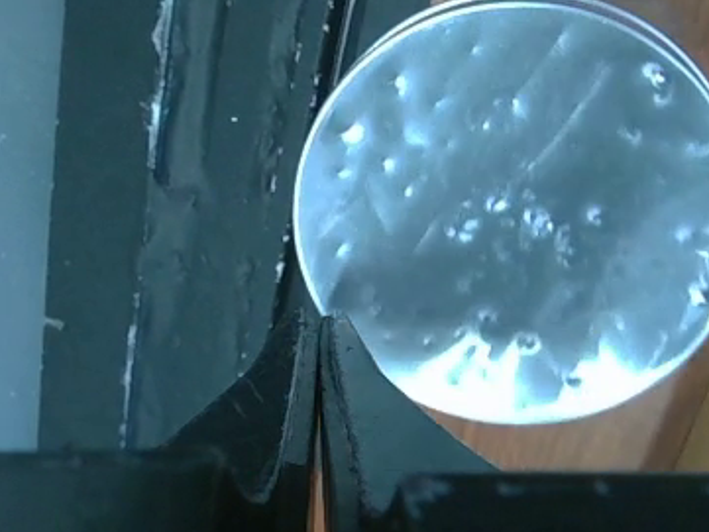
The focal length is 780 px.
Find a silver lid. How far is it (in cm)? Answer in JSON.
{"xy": [521, 209], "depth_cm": 14.1}
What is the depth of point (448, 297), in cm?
14.9
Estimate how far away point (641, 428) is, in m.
0.256
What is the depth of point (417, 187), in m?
0.144
